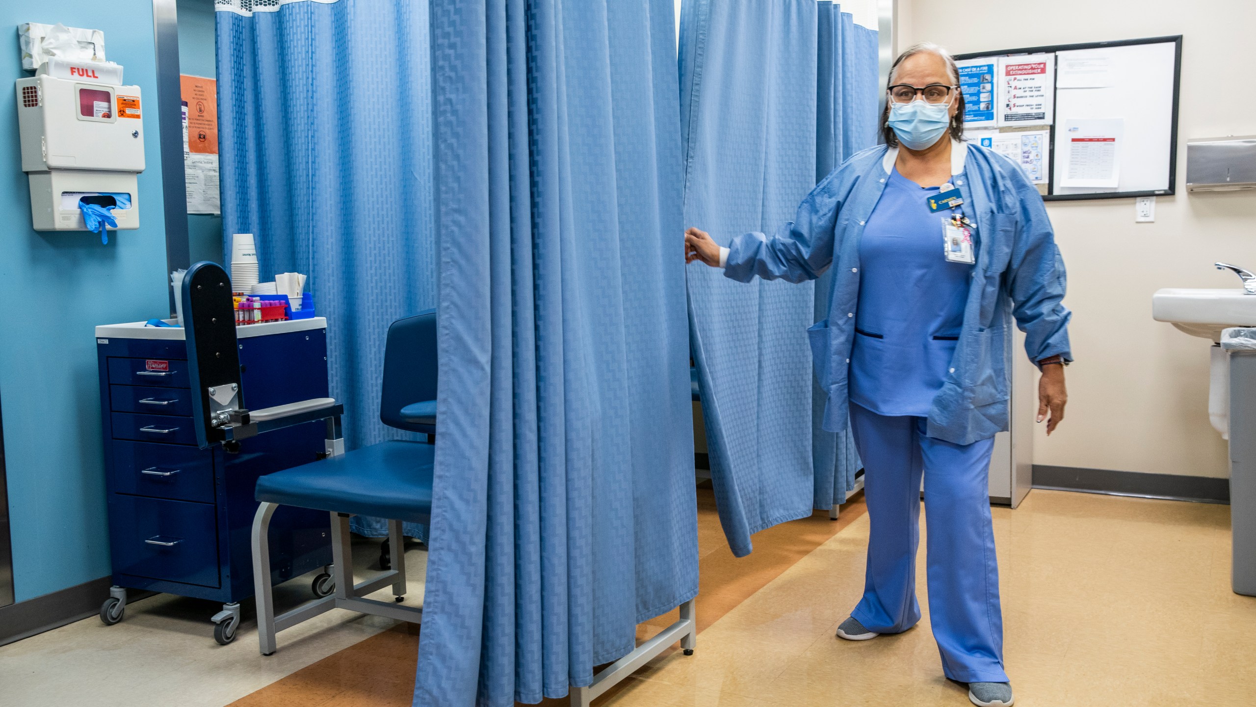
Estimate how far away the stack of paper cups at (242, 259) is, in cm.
285.2
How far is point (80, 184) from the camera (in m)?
2.580
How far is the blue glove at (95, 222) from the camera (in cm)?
266.0
